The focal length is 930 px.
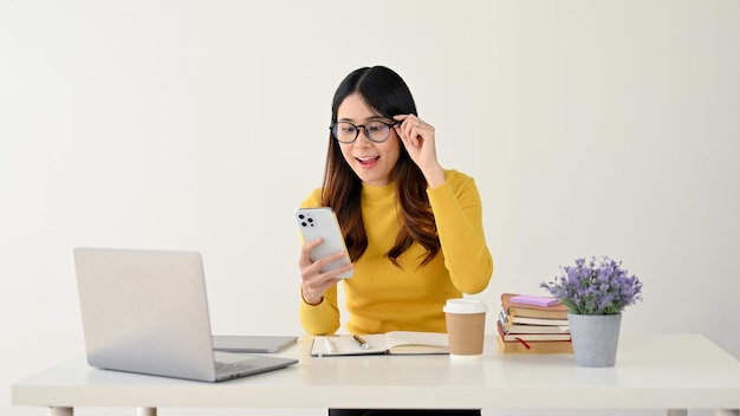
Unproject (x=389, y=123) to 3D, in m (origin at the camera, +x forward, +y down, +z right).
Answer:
(2.48, -0.23, 0.05)

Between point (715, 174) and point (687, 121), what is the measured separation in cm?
24

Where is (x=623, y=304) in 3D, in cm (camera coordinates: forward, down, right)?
(178, 18, 49)

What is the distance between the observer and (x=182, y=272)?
5.38 feet

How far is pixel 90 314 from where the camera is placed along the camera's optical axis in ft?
5.90

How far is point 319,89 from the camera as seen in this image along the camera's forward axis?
12.6 ft

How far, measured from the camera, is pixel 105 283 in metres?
1.75

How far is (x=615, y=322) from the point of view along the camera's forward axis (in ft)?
5.87

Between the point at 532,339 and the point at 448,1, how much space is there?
215 cm

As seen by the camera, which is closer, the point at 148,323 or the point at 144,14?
the point at 148,323

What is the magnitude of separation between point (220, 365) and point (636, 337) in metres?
0.99

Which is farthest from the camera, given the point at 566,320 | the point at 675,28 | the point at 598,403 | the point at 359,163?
the point at 675,28

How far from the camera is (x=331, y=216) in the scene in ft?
6.79

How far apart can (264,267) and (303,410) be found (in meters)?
0.64

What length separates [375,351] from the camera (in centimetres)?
195

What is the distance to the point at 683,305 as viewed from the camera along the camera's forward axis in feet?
12.3

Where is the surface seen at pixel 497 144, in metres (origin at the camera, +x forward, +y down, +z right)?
(3.78, -0.26, 0.52)

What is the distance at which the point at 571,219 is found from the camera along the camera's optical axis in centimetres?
377

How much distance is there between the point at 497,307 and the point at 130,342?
229cm

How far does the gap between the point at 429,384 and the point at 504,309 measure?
49cm

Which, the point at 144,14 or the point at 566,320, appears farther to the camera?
the point at 144,14

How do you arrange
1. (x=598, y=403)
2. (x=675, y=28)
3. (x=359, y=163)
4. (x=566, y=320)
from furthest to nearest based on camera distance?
(x=675, y=28), (x=359, y=163), (x=566, y=320), (x=598, y=403)

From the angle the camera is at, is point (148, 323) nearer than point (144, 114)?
Yes
